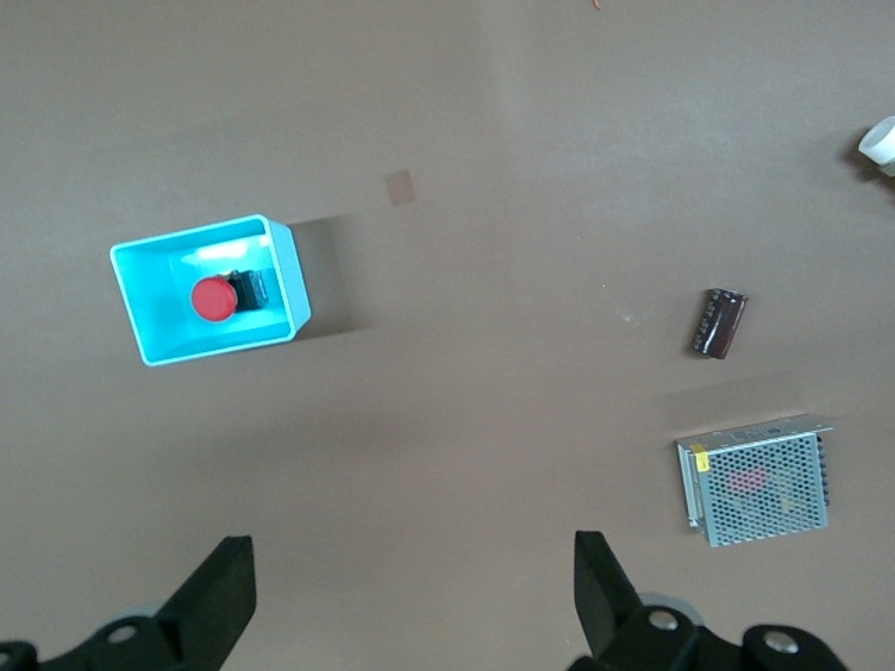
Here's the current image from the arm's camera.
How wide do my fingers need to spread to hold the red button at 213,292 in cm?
3.8 centimeters

